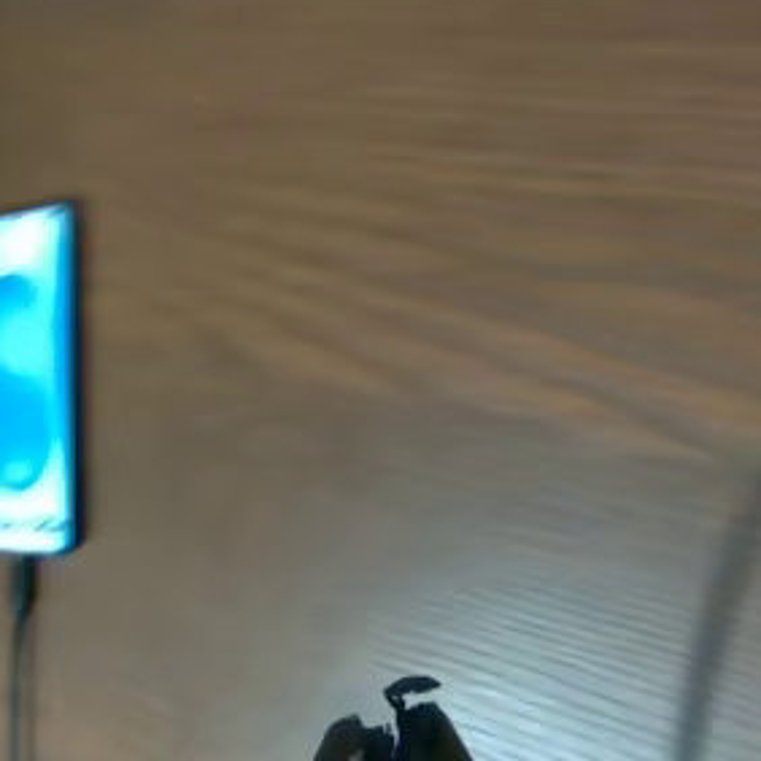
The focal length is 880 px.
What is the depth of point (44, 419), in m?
0.394
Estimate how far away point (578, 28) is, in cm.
28.7
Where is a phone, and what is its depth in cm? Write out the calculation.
Pixel: (17, 252)
Endpoints: (17, 209), (21, 552)
Size in the image = √((21 - 17)² + (552 - 209)²) = 343 px
True size ≈ 15.7 cm
Depth = focal length · true size / size in the image = 880 · 15.7 / 343 = 40.3 cm
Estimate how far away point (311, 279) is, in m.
0.337
